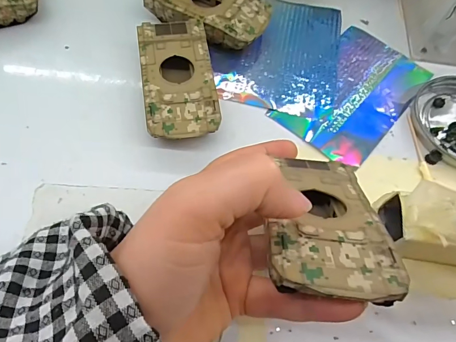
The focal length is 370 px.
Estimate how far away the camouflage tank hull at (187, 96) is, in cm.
26.4
